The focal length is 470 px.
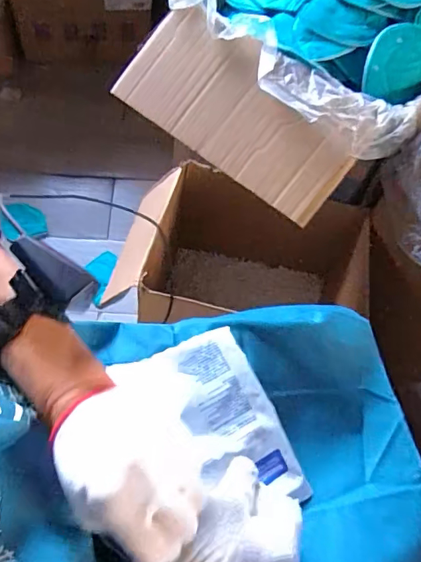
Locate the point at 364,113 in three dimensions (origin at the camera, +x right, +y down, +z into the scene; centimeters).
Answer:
(20.4, -23.2, 65.4)

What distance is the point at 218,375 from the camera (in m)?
0.487

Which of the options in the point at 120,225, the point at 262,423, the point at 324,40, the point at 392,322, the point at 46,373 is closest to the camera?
the point at 46,373

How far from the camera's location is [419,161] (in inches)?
26.42

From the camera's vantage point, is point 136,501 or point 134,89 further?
point 134,89

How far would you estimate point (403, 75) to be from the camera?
0.727 m

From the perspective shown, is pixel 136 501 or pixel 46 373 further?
pixel 46 373

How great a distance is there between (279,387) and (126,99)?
0.501 m

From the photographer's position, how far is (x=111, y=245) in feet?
3.905

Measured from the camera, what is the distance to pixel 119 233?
1181mm

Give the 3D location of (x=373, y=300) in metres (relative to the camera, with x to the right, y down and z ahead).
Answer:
(0.274, 0.030, 0.855)

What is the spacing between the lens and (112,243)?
1188mm

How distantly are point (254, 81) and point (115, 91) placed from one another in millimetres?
222

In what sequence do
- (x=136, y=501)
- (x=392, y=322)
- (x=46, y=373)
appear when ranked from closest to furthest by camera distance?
(x=136, y=501) → (x=46, y=373) → (x=392, y=322)

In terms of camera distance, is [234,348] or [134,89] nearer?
[234,348]

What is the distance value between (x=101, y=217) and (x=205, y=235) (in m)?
0.350

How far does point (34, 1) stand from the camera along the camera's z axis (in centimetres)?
118.5

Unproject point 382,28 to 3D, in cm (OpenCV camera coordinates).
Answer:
(25.4, -38.6, 72.4)

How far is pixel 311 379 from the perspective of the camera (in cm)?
53.6

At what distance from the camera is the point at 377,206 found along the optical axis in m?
0.779

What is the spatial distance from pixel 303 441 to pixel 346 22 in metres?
0.609

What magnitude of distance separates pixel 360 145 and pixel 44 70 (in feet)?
3.500

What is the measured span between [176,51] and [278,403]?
1.806 ft
